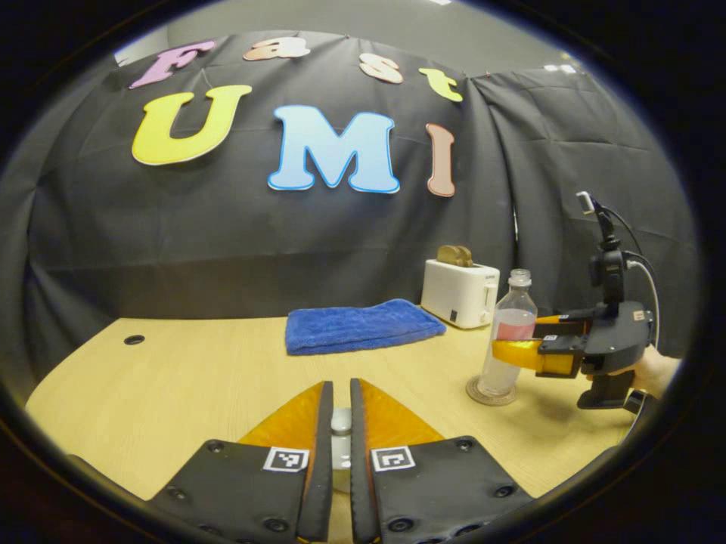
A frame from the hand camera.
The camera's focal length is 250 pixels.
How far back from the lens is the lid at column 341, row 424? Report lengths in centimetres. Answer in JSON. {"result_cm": 8.7}
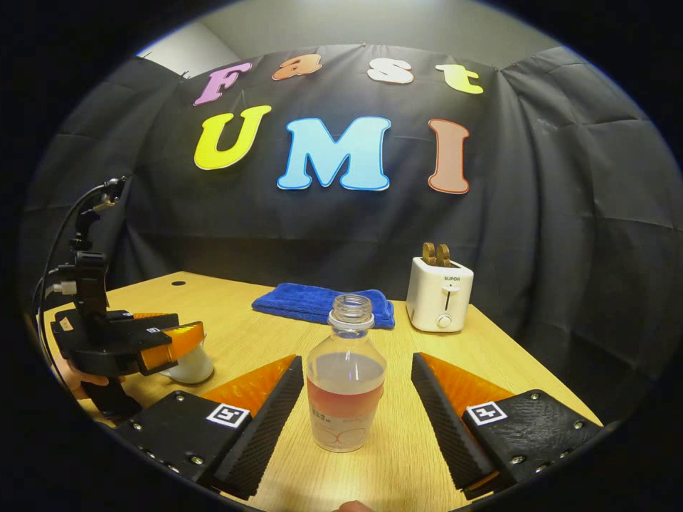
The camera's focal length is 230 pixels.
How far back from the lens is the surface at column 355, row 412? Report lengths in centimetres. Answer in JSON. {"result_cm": 12.6}
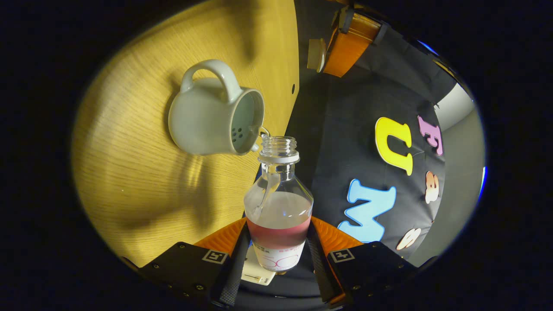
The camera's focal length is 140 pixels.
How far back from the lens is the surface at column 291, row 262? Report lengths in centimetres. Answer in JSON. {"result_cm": 12.3}
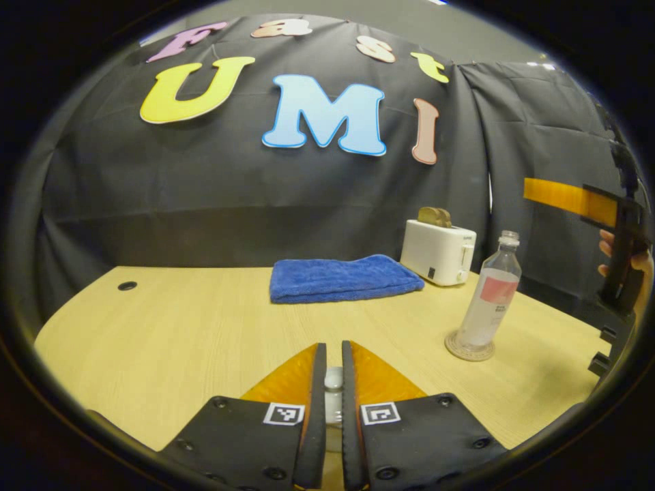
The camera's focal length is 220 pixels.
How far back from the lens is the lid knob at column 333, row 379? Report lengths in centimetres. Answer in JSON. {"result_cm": 9.0}
